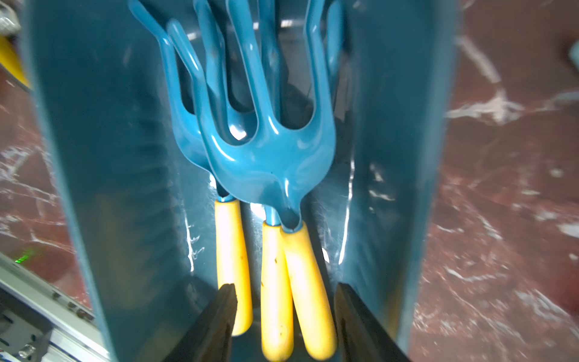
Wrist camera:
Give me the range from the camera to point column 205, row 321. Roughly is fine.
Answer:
I'd estimate 7 cm.
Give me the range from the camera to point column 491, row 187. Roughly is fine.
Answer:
I'd estimate 13 cm.
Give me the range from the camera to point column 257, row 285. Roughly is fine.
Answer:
I'd estimate 17 cm.
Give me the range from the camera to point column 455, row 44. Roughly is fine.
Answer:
I'd estimate 11 cm.
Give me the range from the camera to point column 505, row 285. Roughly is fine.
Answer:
I'd estimate 14 cm.
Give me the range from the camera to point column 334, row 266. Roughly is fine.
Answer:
I'd estimate 16 cm.
